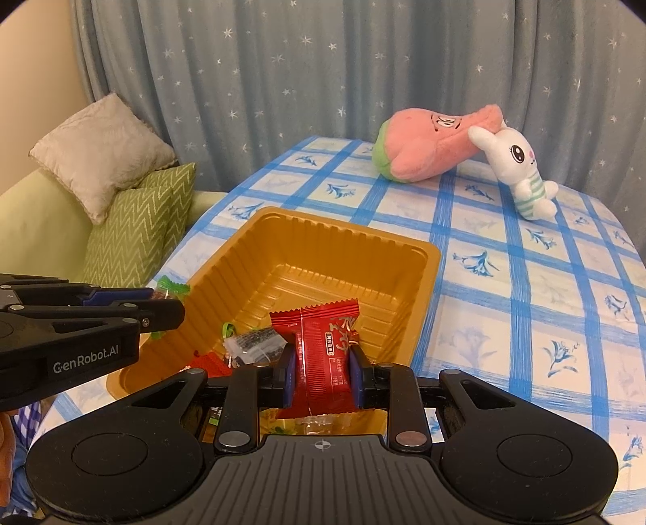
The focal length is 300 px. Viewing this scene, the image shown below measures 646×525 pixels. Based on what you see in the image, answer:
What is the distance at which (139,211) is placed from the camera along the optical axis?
2.364 feet

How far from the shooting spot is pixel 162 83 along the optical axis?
76.5 cm

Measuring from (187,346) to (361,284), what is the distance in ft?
0.65

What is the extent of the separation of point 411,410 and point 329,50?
30.22 inches

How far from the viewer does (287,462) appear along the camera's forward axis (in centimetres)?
5.0

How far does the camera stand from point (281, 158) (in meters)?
0.62

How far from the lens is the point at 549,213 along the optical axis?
0.37m

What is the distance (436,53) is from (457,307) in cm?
63.8

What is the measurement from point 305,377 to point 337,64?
2.392ft

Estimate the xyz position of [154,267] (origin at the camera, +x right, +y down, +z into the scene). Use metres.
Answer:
(-0.475, -0.034, 0.762)

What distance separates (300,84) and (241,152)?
306 mm

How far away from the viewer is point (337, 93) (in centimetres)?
64.7

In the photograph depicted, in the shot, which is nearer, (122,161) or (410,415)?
(410,415)

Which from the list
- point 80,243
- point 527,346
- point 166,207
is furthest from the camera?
point 80,243

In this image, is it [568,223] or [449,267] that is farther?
[568,223]

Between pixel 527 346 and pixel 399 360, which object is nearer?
pixel 399 360

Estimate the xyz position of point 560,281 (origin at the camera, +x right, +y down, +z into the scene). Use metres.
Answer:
(0.328, 0.002, 0.320)

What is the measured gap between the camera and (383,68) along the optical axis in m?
0.57

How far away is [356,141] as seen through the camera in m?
0.69

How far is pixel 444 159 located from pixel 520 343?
321 millimetres

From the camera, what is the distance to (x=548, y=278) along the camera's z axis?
32.6 centimetres

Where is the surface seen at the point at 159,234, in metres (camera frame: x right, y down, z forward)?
(-0.457, -0.127, 0.759)

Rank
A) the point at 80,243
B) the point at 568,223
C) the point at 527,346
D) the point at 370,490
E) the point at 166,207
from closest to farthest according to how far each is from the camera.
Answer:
the point at 370,490
the point at 527,346
the point at 568,223
the point at 166,207
the point at 80,243
